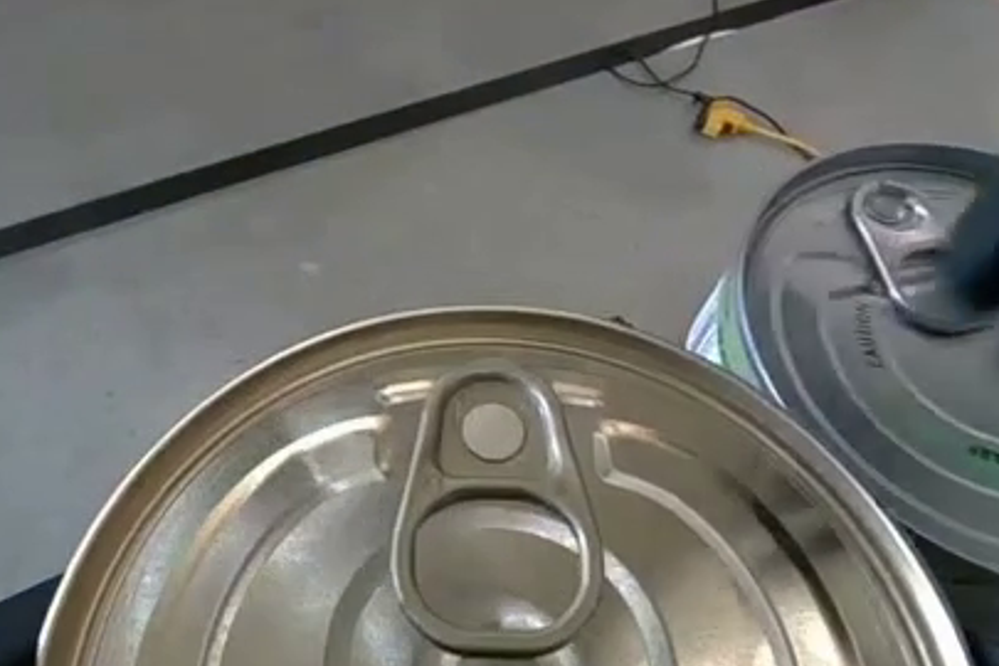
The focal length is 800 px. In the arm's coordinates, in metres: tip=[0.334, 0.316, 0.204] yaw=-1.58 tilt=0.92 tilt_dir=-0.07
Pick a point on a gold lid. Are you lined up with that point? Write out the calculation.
Gold lid: pixel (504, 590)
Spot straight below the gripper: (482, 567)
Offset right in the image ≈ -0.002 m
Offset up in the image ≈ -0.012 m
Image right, in the arm's axes = (cos(yaw), sin(yaw)) = (cos(-1.58), sin(-1.58)) = (-0.009, -1.000)
Image up, in the arm's axes = (-sin(yaw), cos(yaw)) = (1.000, -0.009)
Move = offset right * image right + offset up * image up = -0.002 * (-0.009, -1.000) + (-0.012) * (1.000, -0.009) = (-0.012, 0.002) m
Target = tip + move = (0.334, 0.316) + (-0.012, 0.002) = (0.322, 0.318) m
Length of the move = sqrt((-0.012)^2 + 0.002^2) = 0.012 m
Lined up (within 0.02 m)? 0.012 < 0.02, so yes
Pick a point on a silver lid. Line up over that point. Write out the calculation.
Silver lid: pixel (970, 368)
Spot straight below the gripper: (482, 567)
Offset right in the image ≈ 0.083 m
Offset up in the image ≈ 0.035 m
Image right, in the arm's axes = (cos(yaw), sin(yaw)) = (cos(-1.58), sin(-1.58)) = (-0.009, -1.000)
Image up, in the arm's axes = (-sin(yaw), cos(yaw)) = (1.000, -0.009)
Move = offset right * image right + offset up * image up = 0.083 * (-0.009, -1.000) + 0.035 * (1.000, -0.009) = (0.034, -0.083) m
Target = tip + move = (0.334, 0.316) + (0.034, -0.083) = (0.368, 0.233) m
Length of the move = sqrt(0.034^2 + (-0.083)^2) = 0.090 m
Already lined up (within 0.02 m)? 0.090 >= 0.02, so no
